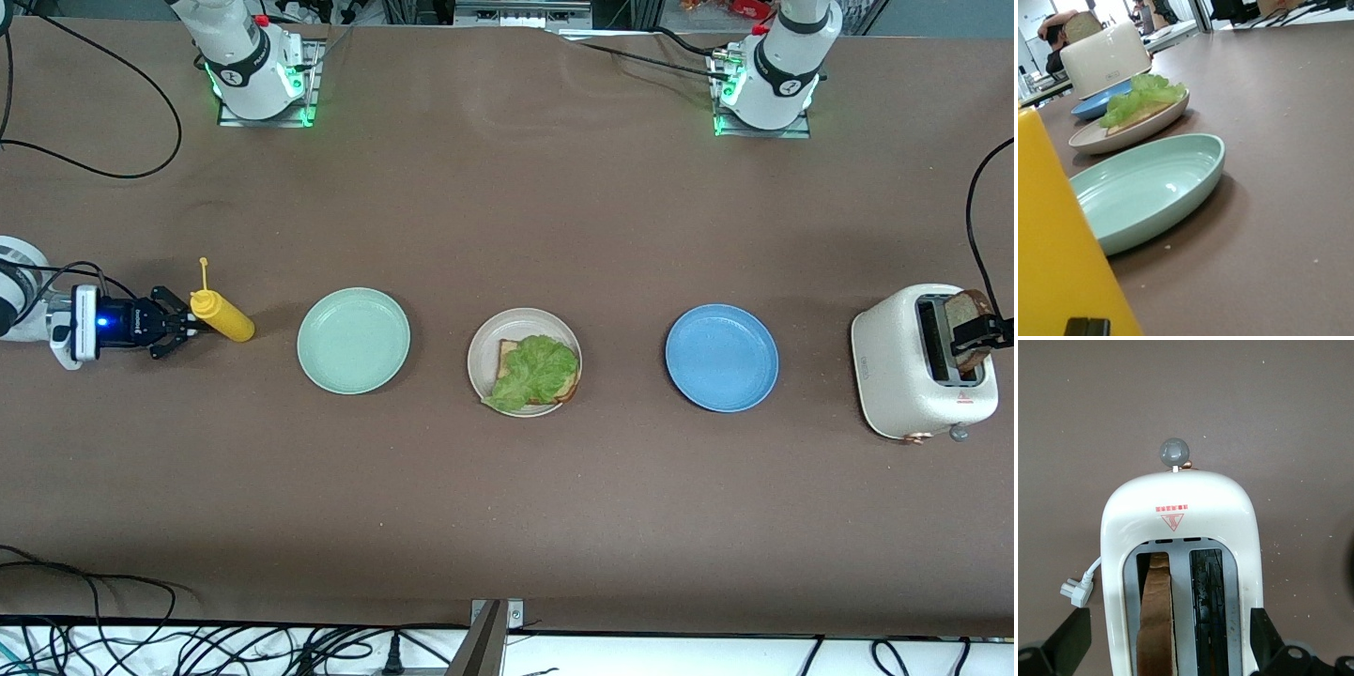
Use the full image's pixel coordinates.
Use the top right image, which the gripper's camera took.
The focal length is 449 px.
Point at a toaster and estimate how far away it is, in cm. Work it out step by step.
Position in the image: (1108, 58)
Endpoints: (1069, 75), (1142, 42)
Size in pixels = sqrt((1142 - 1069)^2 + (75 - 42)^2) = 80 px
Real size ≈ 22.2 cm
Distance = focal length * real size / size in pixels = 449 * 22.2 / 80 = 124.6 cm
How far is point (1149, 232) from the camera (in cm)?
30.9
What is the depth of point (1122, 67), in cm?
122.6
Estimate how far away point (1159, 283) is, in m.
0.276
